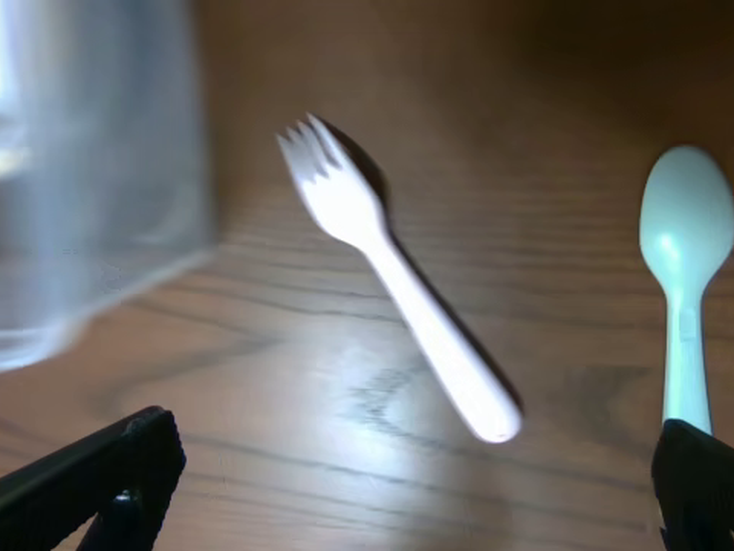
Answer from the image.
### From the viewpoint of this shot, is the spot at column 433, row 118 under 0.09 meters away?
no

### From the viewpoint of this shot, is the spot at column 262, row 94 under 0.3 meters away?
yes

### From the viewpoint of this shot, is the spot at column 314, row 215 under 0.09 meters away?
no

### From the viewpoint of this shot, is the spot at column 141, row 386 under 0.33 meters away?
yes

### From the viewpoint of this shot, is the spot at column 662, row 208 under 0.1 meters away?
no

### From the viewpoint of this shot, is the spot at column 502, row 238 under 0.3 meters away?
yes

